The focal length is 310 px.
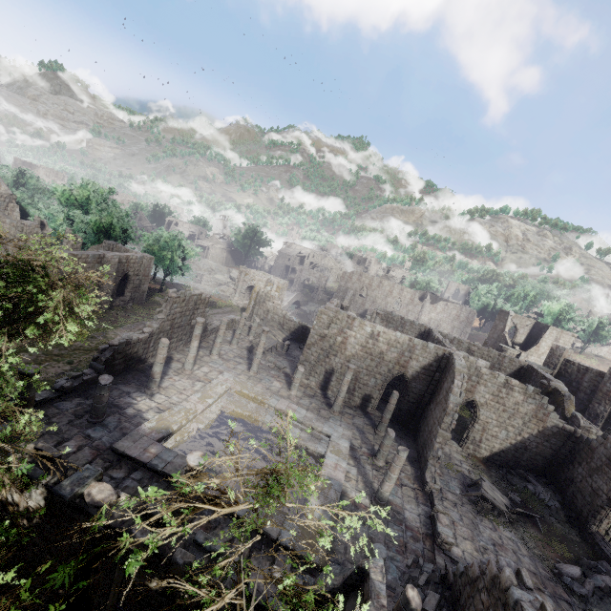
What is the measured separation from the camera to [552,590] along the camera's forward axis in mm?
13836

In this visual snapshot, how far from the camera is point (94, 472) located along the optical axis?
273 inches

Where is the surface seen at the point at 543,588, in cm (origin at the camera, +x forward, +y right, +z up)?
(1378, 1075, -1277)

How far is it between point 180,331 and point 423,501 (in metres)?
19.4

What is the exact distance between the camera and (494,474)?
21.4 meters

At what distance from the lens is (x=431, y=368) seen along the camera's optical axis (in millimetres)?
23250

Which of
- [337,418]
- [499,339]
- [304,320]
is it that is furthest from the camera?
[304,320]

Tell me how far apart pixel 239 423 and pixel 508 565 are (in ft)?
44.6

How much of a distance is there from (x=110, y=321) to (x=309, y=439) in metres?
22.6

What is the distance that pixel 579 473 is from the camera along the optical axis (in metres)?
19.7

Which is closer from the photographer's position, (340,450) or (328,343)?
(340,450)

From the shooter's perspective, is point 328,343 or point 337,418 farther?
point 328,343

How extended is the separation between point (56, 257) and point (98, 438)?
10205mm

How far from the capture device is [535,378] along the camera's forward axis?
2806cm

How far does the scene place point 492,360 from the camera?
30.8 m

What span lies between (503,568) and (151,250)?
4280cm

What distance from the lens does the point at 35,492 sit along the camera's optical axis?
6637mm

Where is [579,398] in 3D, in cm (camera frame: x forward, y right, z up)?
(2836, 2539, -864)

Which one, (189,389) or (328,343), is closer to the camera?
(189,389)

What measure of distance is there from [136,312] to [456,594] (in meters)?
33.7

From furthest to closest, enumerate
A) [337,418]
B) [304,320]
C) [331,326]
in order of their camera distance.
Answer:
[304,320] → [331,326] → [337,418]

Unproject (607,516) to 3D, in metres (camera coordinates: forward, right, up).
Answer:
(17.22, 17.03, -11.86)

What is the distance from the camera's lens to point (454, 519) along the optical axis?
16.1 metres
